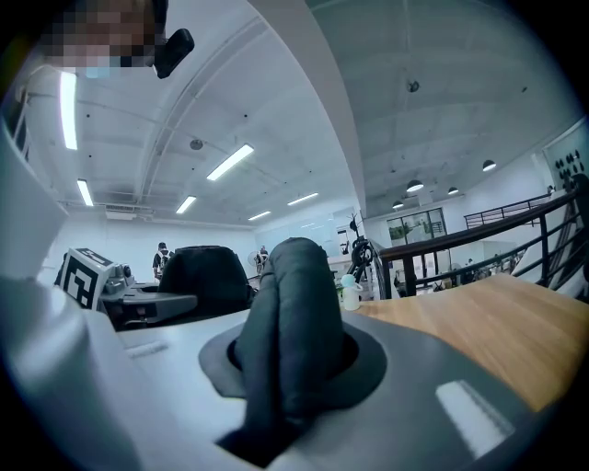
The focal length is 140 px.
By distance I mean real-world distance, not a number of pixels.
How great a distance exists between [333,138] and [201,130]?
319.7cm

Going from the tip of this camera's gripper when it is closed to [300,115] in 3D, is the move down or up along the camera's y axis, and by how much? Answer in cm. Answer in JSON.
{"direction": "up", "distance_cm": 256.2}

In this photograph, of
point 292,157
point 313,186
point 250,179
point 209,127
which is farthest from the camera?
point 313,186

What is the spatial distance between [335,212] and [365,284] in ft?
11.566

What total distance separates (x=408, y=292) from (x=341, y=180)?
18.021 ft

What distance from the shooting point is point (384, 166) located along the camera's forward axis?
4.299 meters

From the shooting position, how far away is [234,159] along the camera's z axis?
2.241m

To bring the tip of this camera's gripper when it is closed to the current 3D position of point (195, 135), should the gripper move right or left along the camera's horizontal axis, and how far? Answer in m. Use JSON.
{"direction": "left", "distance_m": 2.097}

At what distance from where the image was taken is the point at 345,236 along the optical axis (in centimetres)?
734.0

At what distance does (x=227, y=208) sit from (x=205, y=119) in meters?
4.553

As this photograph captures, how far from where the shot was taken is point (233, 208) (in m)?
6.307

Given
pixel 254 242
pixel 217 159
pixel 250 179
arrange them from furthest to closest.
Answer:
pixel 254 242 > pixel 250 179 > pixel 217 159

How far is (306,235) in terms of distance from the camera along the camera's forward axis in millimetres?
6101

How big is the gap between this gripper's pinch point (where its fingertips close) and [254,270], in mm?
7184

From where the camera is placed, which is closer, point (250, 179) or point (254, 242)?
point (250, 179)

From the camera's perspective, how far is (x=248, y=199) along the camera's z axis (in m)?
5.916

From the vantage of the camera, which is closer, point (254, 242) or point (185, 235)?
point (185, 235)

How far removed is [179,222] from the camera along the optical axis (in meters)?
4.499

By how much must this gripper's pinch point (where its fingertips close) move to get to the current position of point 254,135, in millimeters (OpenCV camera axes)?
(-921, -2324, 2633)

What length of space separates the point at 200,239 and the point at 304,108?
6.003 m

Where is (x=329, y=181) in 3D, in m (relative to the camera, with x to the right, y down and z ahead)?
(1.440, -2.207, 5.537)

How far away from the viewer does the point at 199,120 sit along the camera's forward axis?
1902mm

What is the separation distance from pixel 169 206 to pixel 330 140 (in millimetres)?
6056

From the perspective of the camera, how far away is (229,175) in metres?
3.954

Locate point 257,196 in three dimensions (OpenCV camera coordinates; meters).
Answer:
(-1.641, -1.650, 5.837)

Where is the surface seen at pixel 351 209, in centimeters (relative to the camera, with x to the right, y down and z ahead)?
(241.1, -106.3, 564.4)

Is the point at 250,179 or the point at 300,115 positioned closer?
the point at 300,115
